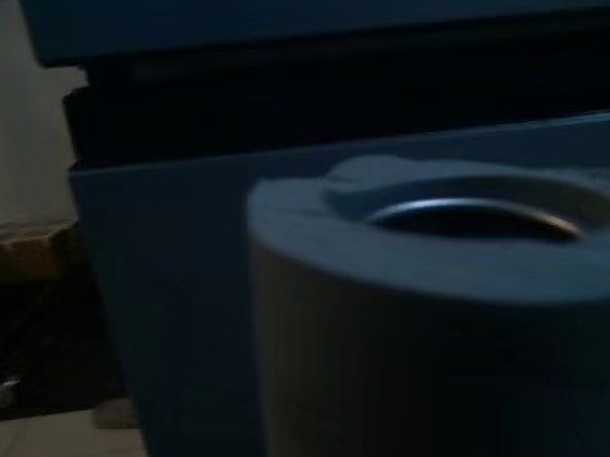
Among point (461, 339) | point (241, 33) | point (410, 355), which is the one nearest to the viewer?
point (461, 339)

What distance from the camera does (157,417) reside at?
0.323 metres

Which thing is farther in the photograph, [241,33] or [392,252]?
[241,33]

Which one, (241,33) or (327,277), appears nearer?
(327,277)

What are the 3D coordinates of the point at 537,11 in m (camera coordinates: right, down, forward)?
(0.099, -0.092, 0.267)

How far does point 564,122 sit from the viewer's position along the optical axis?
280mm

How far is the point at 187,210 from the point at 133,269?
0.039 meters

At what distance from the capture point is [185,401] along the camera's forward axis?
12.63 inches

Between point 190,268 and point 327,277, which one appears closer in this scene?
point 327,277

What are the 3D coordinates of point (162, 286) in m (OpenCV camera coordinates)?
(-0.066, 0.028, 0.299)

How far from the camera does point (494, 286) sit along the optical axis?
0.087 metres

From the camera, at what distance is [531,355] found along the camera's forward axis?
3.63 inches

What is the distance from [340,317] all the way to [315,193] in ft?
0.132

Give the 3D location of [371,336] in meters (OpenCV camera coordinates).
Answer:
(0.010, 0.016, 0.091)

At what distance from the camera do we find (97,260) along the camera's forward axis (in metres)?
0.292

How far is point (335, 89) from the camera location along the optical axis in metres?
0.289

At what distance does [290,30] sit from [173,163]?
76 millimetres

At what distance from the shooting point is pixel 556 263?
0.317 feet

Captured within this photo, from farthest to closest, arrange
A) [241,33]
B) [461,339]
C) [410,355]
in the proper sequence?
[241,33], [410,355], [461,339]

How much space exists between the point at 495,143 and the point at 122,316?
19.1 centimetres

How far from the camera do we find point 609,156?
286mm

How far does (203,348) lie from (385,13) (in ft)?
0.578

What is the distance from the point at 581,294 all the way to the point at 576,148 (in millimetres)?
213
